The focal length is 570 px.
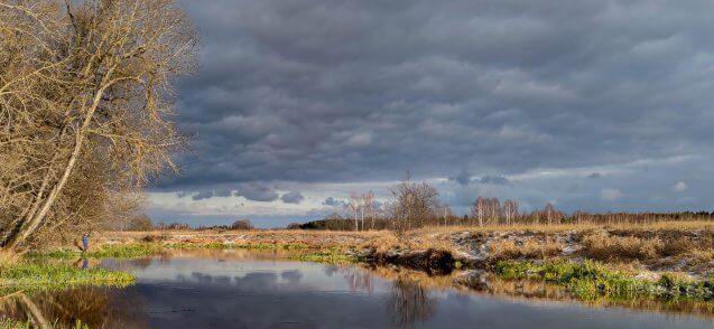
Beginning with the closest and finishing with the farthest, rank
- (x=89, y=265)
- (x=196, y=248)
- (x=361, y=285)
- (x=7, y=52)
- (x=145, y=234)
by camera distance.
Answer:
1. (x=7, y=52)
2. (x=361, y=285)
3. (x=89, y=265)
4. (x=196, y=248)
5. (x=145, y=234)

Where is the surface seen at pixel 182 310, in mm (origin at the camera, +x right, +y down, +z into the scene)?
(-4993, 4177, 16392)

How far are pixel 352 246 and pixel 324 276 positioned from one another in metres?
24.4

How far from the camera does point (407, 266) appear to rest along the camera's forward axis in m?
34.5

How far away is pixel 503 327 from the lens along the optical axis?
14.2 m

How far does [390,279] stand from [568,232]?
15.6m

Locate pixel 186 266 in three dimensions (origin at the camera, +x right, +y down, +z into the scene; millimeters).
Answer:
(-9897, 5957, 33313)

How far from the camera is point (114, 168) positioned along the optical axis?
26758 mm

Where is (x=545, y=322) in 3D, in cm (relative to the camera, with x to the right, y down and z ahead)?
(491, 413, 1490)

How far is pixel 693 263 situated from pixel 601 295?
6882mm

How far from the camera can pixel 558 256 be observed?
97.8 ft

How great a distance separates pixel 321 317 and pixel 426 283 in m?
9.68

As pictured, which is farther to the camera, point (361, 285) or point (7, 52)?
point (361, 285)

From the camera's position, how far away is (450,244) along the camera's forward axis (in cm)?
3832

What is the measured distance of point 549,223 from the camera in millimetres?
52861

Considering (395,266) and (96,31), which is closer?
(96,31)

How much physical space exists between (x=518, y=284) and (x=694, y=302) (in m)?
6.81

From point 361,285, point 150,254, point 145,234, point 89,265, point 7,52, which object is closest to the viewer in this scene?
point 7,52

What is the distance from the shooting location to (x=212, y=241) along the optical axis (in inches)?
2803

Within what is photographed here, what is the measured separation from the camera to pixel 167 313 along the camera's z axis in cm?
1554

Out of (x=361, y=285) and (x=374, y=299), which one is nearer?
(x=374, y=299)

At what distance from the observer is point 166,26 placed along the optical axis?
25197 millimetres

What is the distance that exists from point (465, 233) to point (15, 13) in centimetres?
3600
